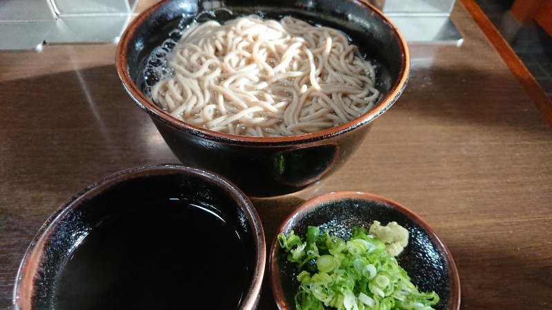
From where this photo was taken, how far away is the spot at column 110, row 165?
0.313 meters

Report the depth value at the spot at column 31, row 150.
0.320 meters

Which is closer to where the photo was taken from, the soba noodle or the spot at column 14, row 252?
the spot at column 14, row 252

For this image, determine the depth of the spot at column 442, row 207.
0.300 meters

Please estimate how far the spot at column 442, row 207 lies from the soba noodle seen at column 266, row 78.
0.139 meters

